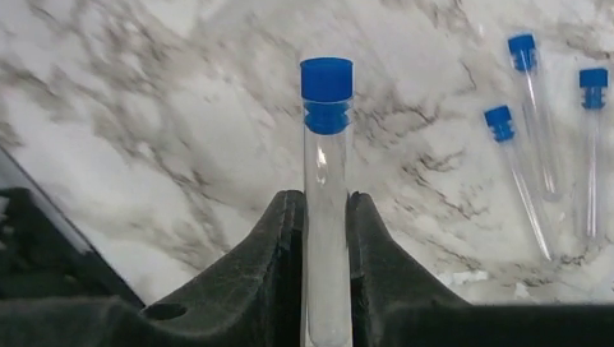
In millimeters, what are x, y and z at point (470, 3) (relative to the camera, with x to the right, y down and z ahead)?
(88, -91, 286)

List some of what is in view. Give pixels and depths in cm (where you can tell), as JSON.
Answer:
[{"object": "clear blue-capped tube", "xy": [326, 161]}, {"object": "marble table", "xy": [187, 17], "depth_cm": 38.1}]

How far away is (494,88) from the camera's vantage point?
0.28 metres

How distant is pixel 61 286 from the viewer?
0.42 meters

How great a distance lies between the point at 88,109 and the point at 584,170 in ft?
1.14

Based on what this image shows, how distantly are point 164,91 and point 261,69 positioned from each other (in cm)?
8.2

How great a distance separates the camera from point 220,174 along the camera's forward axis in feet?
1.22

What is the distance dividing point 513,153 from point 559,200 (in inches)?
1.27

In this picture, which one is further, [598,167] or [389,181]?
[389,181]

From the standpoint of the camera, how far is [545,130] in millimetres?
270

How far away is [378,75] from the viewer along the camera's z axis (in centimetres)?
31.4

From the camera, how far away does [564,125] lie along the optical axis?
0.27 metres

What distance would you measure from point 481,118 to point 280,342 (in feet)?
0.75

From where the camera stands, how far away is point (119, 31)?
1.354 ft

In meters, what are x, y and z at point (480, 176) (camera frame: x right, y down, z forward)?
(0.092, 0.002, 0.288)

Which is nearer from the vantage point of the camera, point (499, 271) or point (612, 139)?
point (612, 139)

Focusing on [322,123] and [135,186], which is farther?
[135,186]

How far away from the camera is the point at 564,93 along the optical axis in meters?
0.27
